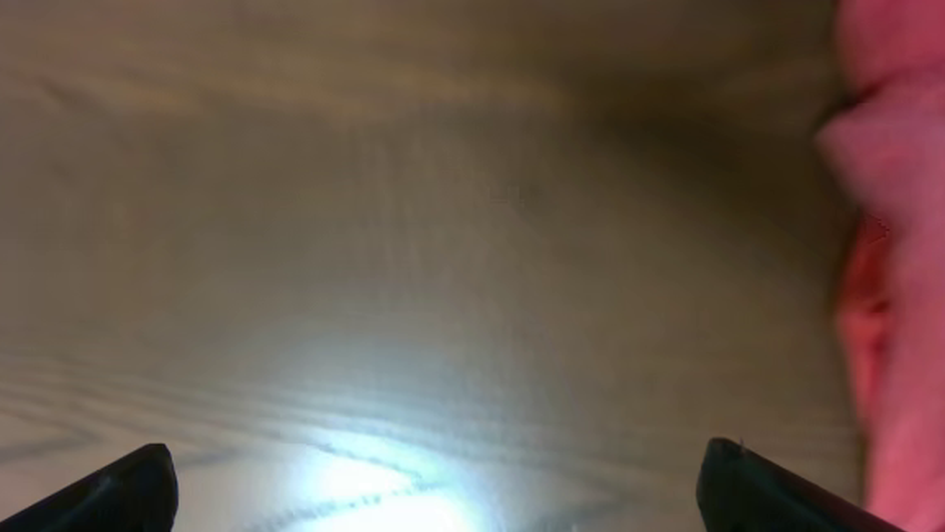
**Question:** Which way should the end effector shift to line up with the red cloth at (x=890, y=143), left or right?
[A] right [B] left
**Answer:** A

**Question:** Self-check: in my camera frame, up or down to aim at the red cloth at (x=890, y=143)?
[A] up [B] down
**Answer:** A

**Question:** Quick check: fingertips to the red cloth at (x=890, y=143), along the approach axis, how far?
[A] 0.087 m [B] 0.150 m [C] 0.259 m
**Answer:** B

